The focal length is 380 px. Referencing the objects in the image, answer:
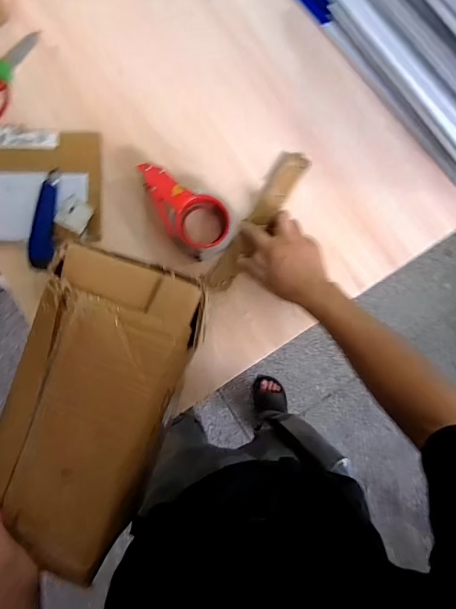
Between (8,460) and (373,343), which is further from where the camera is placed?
(373,343)

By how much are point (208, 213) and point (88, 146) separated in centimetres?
22.1

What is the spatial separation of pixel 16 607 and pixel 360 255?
0.602 meters

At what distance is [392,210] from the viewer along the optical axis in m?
0.631

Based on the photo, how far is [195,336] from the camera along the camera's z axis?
0.379 meters

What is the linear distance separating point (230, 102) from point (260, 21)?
14.4 centimetres

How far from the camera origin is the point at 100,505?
13.87 inches

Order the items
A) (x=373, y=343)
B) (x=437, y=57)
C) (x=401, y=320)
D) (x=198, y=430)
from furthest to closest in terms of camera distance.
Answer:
(x=401, y=320) > (x=198, y=430) > (x=437, y=57) > (x=373, y=343)

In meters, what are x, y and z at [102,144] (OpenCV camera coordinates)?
(-0.200, -0.255, 0.612)

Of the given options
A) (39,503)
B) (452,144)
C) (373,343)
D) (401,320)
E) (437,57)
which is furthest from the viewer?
(401,320)

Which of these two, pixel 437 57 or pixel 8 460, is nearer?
pixel 8 460

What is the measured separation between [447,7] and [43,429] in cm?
65.3

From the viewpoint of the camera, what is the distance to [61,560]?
348 mm

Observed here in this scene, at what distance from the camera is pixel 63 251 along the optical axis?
0.367m

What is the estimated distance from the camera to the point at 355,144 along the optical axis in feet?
2.072

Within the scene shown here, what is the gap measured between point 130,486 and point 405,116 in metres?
0.654

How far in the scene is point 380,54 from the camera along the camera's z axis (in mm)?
578

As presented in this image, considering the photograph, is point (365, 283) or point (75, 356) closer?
point (75, 356)

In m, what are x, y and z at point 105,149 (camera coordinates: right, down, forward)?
(-0.195, -0.247, 0.610)

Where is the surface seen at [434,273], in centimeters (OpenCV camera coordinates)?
(76.4, -11.6, 141.4)

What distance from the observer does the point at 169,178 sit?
560 millimetres

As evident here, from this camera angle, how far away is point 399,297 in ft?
4.662

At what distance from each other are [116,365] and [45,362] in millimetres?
67
